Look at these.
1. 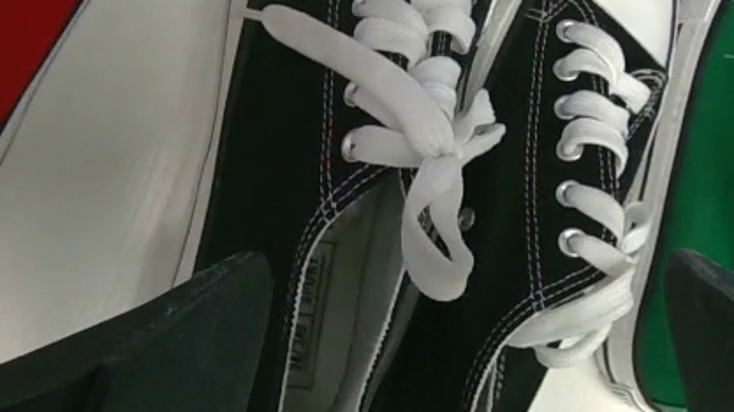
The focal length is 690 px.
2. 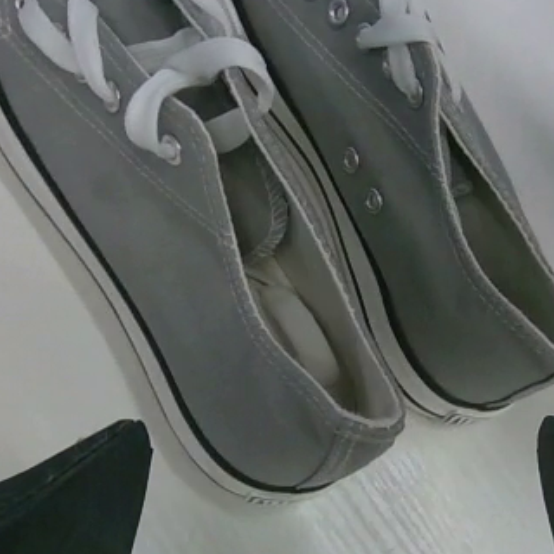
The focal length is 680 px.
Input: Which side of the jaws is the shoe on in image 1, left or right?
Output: Right
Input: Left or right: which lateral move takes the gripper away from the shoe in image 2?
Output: Right
